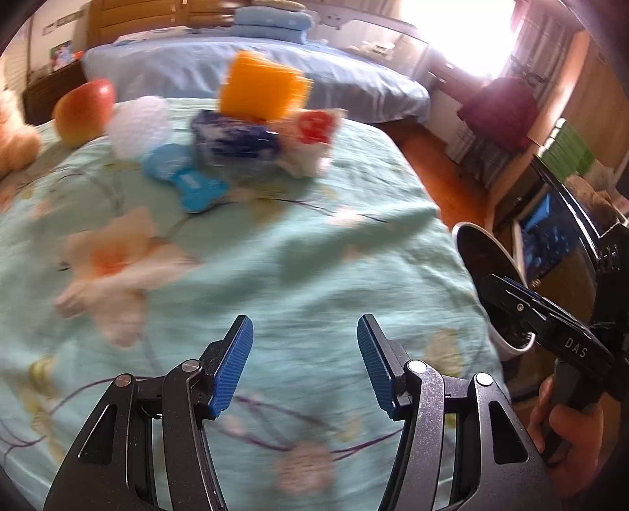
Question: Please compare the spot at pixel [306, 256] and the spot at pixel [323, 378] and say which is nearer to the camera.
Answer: spot at pixel [323, 378]

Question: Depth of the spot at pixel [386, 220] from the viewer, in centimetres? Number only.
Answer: 19.2

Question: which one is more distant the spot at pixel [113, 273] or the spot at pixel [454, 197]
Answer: spot at pixel [454, 197]

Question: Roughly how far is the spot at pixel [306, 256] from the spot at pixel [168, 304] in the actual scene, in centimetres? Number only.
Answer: 9.1

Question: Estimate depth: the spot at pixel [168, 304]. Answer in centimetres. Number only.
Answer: 11.9

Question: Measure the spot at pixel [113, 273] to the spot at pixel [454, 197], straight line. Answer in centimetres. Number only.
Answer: 176.7

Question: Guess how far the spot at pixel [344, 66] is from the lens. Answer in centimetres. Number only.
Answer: 61.0

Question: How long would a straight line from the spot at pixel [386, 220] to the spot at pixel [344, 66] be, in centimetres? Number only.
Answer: 73.7

